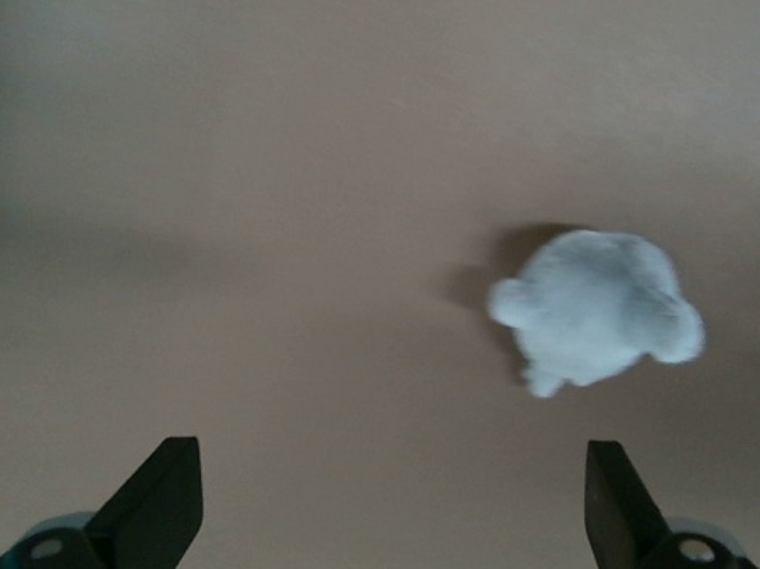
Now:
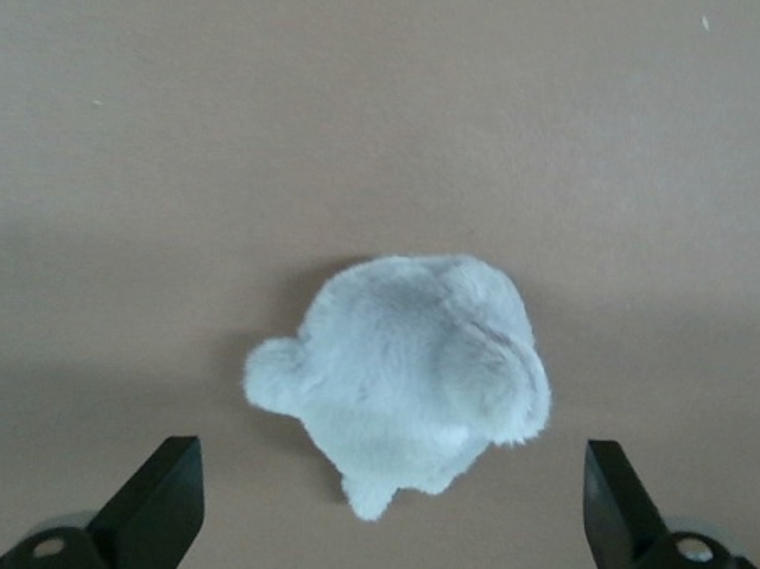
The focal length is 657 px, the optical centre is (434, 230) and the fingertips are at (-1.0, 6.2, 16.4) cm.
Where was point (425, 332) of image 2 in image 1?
[620, 289]
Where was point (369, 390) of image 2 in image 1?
[579, 321]
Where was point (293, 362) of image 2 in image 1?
[524, 296]
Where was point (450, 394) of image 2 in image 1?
[637, 330]
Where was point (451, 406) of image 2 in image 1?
[637, 337]
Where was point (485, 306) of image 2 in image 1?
[658, 275]
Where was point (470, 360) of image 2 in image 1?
[652, 311]
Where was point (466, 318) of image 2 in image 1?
[647, 283]
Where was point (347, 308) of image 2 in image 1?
[566, 266]
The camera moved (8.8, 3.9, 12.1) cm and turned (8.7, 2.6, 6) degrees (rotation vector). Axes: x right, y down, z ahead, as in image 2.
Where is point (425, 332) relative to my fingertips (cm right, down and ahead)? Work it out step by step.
In image 1: (620, 289)
Lens distortion: small
Without the rotation = (620, 289) rotated by (-8.7, -2.6, -6) degrees = (603, 372)
Parallax in x = 603 − 425 = 178 px
Pixels from centre = 603 − 434 = 169 px
Depth = (focal length × move right − pixels from centre × move ahead) ÷ parallax = (657 × 8.8 − 169 × 12.1) ÷ 178 = (5781.6 − 2044.9) ÷ 178 = 3736.7 ÷ 178 = 21.0 cm
Right of the camera = (x − centre x) × depth ÷ focal length = (425 − 434) × 21.0 ÷ 657 = -0.3 cm
Down from the camera = (y − centre y) × depth ÷ focal length = (332 − 230) × 21.0 ÷ 657 = 3.3 cm
From the fingertips = (right, down, depth) − fingertips = (-0.3, 3.3, 21.0) − (-1.0, 6.2, 16.4) = (0.7, -2.9, 4.6) cm
Between the fingers? no
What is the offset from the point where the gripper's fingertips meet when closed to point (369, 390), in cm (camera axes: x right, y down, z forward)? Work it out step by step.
In image 1: (579, 321)
Lens distortion: small
Without the rotation = (579, 321) rotated by (-8.7, -2.6, -6) degrees = (566, 409)
Parallax in x = 566 − 369 = 197 px
Pixels from centre = 566 − 434 = 132 px
Depth = (focal length × move right − pixels from centre × move ahead) ÷ parallax = (657 × 8.8 − 132 × 12.1) ÷ 197 = (5781.6 − 1597.2) ÷ 197 = 4184.4 ÷ 197 = 21.2 cm
Right of the camera = (x − centre x) × depth ÷ focal length = (369 − 434) × 21.2 ÷ 657 = -2.1 cm
Down from the camera = (y − centre y) × depth ÷ focal length = (390 − 230) × 21.2 ÷ 657 = 5.2 cm
From the fingertips = (right, down, depth) − fingertips = (-2.1, 5.2, 21.2) − (-1.0, 6.2, 16.4) = (-1.1, -1.0, 4.8) cm
Between the fingers? no
